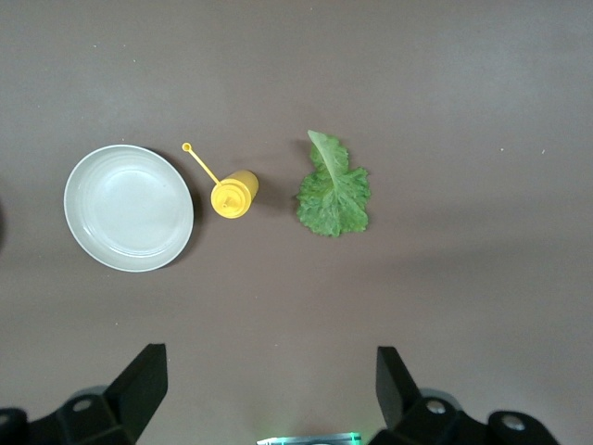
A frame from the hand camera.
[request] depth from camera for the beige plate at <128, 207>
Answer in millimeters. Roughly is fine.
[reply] 565
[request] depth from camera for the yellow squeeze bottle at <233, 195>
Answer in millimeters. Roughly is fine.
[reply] 415
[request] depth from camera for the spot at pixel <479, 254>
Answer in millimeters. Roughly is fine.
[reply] 587
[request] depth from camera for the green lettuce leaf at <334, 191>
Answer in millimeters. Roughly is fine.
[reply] 540
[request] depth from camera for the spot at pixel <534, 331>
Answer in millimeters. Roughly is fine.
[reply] 618
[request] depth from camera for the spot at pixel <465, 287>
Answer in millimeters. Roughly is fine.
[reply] 600
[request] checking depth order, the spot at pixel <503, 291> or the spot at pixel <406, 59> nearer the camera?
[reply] spot at pixel <406, 59>
